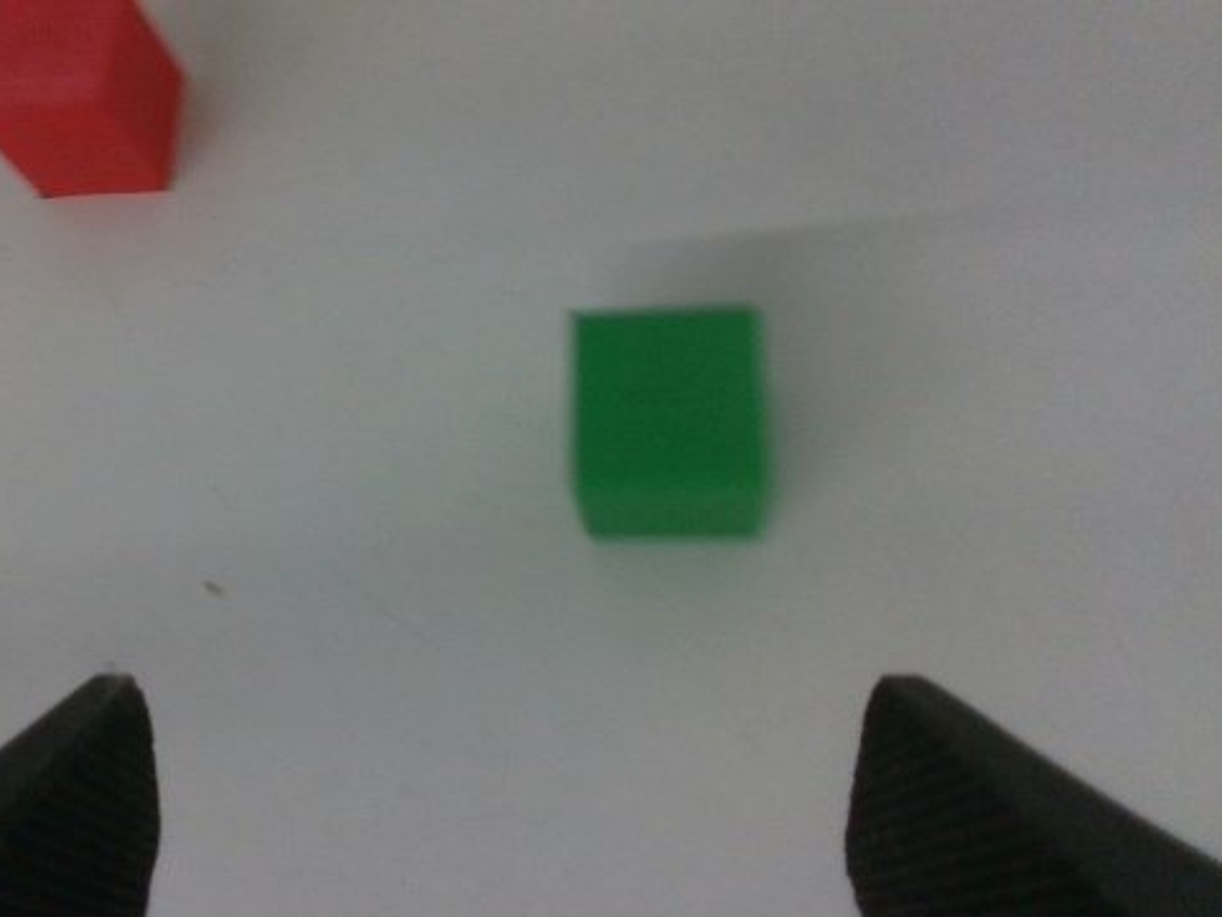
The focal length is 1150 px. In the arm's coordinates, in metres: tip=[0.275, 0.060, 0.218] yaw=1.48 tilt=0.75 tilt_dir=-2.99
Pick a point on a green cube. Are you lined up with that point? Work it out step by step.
Green cube: pixel (668, 419)
Spot straight below the gripper: (636, 852)
Offset right in the image ≈ 0.017 m
Offset up in the image ≈ 0.103 m
Image right, in the arm's axes = (cos(yaw), sin(yaw)) = (cos(1.48), sin(1.48)) = (0.091, 0.996)
Image up, in the arm's axes = (-sin(yaw), cos(yaw)) = (-0.996, 0.091)
Move = offset right × image right + offset up × image up = 0.017 × (0.091, 0.996) + 0.103 × (-0.996, 0.091) = (-0.101, 0.026) m
Goal = tip + move = (0.275, 0.060) + (-0.101, 0.026) = (0.174, 0.086) m
Distance to move = √((-0.101)² + 0.026²) = 0.104 m
Lined up (within 0.02 m)? 0.104 ≥ 0.02, so no
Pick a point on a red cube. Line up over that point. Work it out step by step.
Red cube: pixel (77, 95)
Spot straight below the gripper: (636, 852)
Offset right in the image ≈ -0.159 m
Offset up in the image ≈ 0.225 m
Image right, in the arm's axes = (cos(yaw), sin(yaw)) = (cos(1.48), sin(1.48)) = (0.091, 0.996)
Image up, in the arm's axes = (-sin(yaw), cos(yaw)) = (-0.996, 0.091)
Move = offset right × image right + offset up × image up = -0.159 × (0.091, 0.996) + 0.225 × (-0.996, 0.091) = (-0.239, -0.138) m
Goal = tip + move = (0.275, 0.060) + (-0.239, -0.138) = (0.036, -0.078) m
Distance to move = √((-0.239)² + (-0.138)²) = 0.276 m
Lined up to begin with (within 0.02 m)? 0.276 ≥ 0.02, so no
